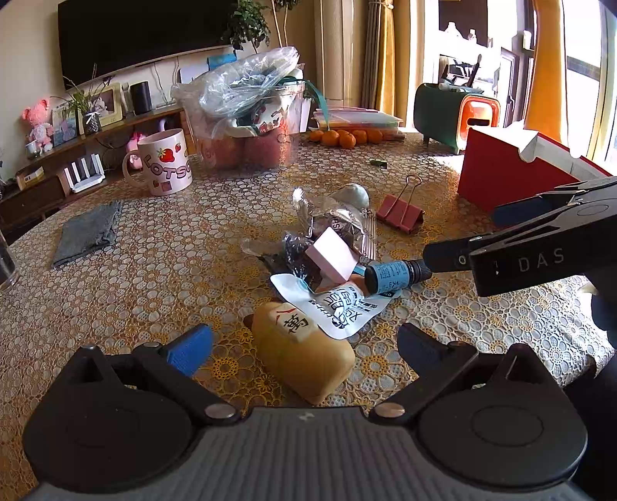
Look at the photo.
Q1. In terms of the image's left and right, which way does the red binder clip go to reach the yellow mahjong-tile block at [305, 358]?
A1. left

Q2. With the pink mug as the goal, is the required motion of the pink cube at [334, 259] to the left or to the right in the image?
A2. left

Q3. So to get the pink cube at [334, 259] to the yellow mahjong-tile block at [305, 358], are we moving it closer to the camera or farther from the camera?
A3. closer

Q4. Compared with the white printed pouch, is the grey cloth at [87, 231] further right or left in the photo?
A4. left

